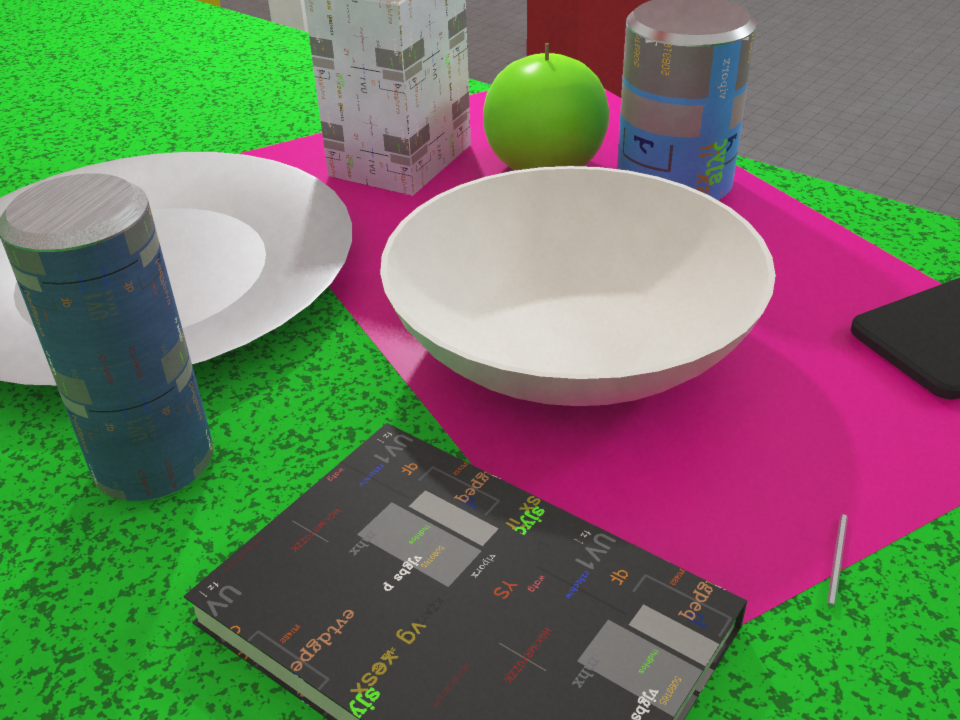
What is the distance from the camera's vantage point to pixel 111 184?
36.8 centimetres

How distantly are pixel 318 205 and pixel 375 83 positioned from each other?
0.082 meters

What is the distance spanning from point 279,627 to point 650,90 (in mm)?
371

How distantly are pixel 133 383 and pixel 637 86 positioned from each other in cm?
34.0

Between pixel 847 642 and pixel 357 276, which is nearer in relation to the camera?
pixel 847 642

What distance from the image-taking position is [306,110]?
0.742 metres

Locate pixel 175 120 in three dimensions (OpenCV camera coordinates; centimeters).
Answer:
(-22.8, -18.0, 73.4)

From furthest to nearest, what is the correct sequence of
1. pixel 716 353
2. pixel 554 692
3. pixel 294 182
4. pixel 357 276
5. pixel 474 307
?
pixel 294 182, pixel 357 276, pixel 474 307, pixel 716 353, pixel 554 692

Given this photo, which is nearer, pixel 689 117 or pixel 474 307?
pixel 474 307

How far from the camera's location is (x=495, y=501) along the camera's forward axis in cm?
39.6

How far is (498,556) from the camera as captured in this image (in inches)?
14.69

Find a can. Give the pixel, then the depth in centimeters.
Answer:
[685,91], 55.5 centimeters

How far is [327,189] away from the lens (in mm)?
605

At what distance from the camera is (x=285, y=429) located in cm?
45.8

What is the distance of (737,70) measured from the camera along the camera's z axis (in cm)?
55.6

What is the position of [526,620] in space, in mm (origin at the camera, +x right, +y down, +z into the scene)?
(17, 93, 349)

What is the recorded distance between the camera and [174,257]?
22.54 inches

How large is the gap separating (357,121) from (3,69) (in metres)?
0.397
